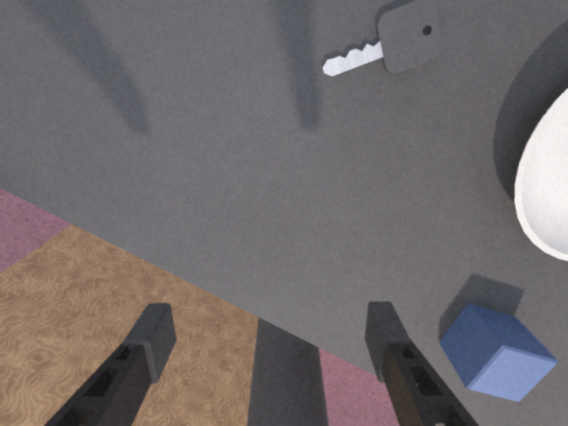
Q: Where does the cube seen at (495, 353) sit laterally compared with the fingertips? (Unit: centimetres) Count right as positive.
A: 11.7
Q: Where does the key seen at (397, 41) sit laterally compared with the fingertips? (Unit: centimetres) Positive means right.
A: 5.3
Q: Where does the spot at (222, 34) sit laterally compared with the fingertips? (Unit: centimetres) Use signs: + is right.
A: -2.3
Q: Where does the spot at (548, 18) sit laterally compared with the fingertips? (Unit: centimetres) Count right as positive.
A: 11.7
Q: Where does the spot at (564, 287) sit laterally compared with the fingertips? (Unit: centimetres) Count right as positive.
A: 17.6
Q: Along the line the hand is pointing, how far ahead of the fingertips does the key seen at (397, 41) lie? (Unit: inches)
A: 2.6
